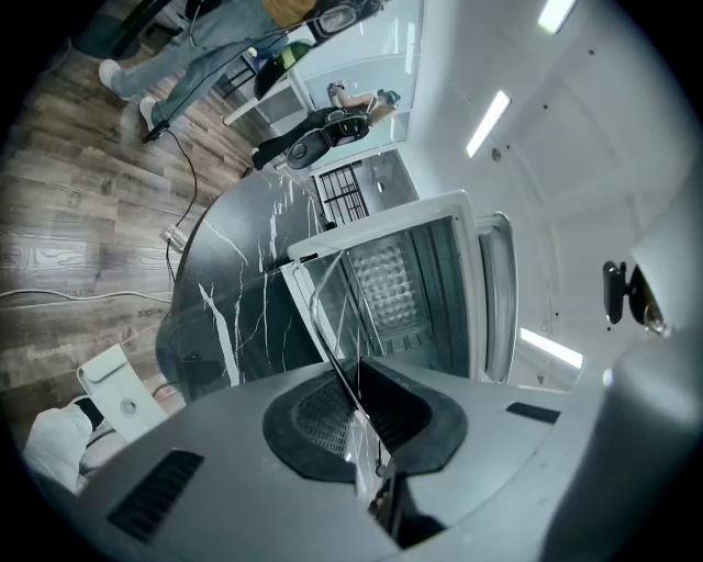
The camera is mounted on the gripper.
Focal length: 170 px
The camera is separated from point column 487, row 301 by 0.20m.
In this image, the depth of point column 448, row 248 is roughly 0.22m.
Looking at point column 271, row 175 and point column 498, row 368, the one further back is point column 271, row 175.
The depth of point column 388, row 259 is 0.45m.
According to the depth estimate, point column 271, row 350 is 0.16m from the camera.
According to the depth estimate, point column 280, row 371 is 0.16m from the camera.
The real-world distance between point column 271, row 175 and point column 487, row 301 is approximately 0.42m.
